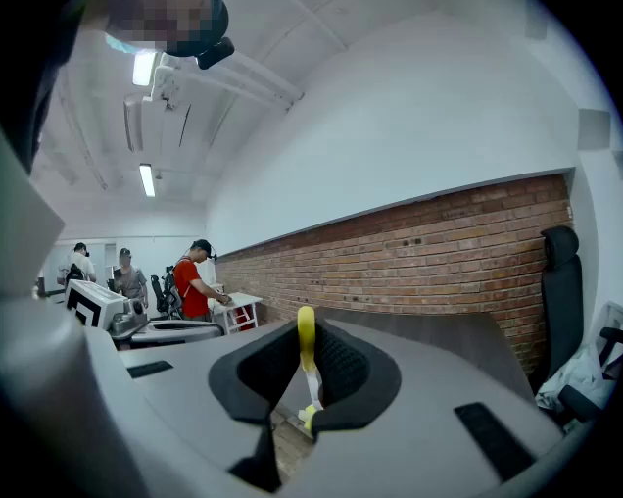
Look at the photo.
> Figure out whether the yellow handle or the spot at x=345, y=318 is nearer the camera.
yellow handle
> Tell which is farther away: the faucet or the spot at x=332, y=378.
not in this picture
